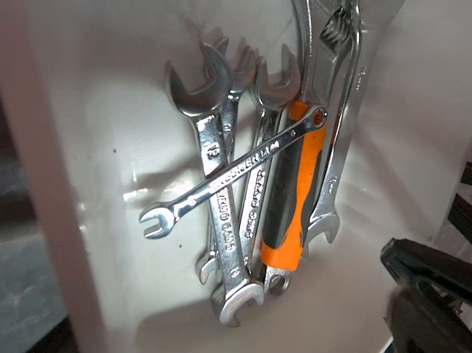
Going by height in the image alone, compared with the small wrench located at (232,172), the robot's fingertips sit lower.
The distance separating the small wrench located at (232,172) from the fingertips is 5.1 cm.
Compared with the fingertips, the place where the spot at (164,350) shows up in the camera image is lower.
